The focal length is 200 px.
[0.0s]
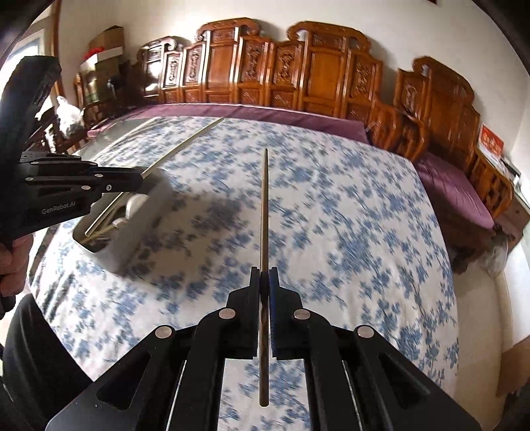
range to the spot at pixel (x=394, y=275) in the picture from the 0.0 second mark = 27.1 cm.
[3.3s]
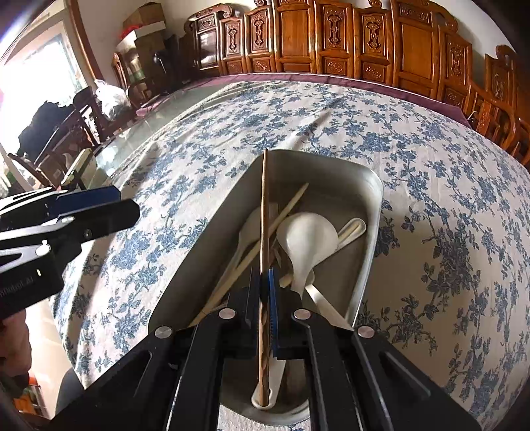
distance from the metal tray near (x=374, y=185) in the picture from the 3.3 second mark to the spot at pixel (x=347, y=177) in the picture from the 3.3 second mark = 2.9 cm.
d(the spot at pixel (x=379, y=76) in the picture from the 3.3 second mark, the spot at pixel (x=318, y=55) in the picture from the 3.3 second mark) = 36.3 cm.
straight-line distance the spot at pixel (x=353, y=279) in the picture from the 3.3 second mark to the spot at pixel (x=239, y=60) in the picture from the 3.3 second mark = 151.5 cm.
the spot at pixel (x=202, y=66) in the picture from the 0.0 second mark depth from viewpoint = 111.9 cm.
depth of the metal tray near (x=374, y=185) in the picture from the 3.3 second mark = 15.9 cm.
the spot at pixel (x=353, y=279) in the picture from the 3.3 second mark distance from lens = 16.1 cm.
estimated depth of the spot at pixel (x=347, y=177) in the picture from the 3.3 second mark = 18.0 cm.
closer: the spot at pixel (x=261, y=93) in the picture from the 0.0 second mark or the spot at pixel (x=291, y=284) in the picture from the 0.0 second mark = The spot at pixel (x=291, y=284) in the picture from the 0.0 second mark.
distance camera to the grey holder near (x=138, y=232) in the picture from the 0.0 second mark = 29.2 cm.
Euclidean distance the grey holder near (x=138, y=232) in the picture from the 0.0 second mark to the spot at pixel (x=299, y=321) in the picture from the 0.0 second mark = 31.0 cm.
